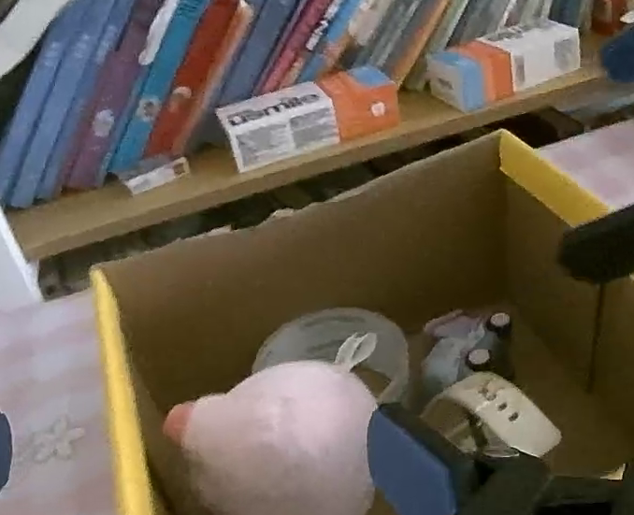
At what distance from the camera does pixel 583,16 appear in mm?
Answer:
642 millimeters
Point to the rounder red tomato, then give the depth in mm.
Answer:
no rounder red tomato visible
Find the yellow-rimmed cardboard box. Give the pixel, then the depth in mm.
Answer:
117,380, 273 millimeters
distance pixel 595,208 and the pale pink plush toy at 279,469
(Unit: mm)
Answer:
185 millimeters
